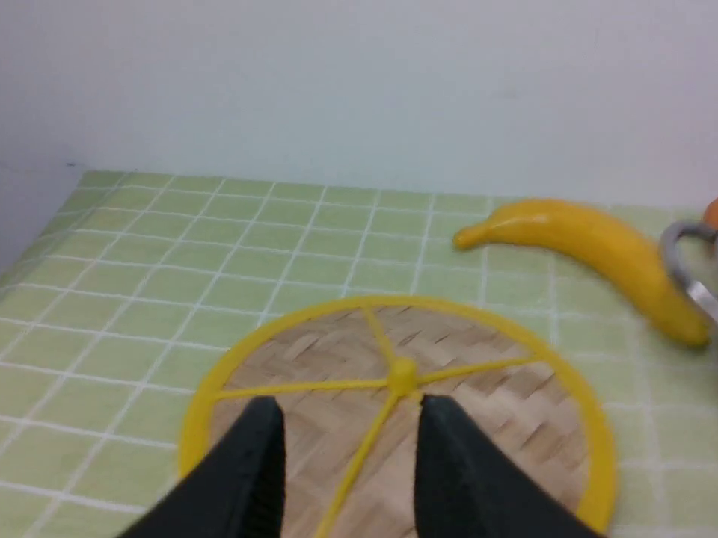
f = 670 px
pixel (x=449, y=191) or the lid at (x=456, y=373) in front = The lid at (x=456, y=373)
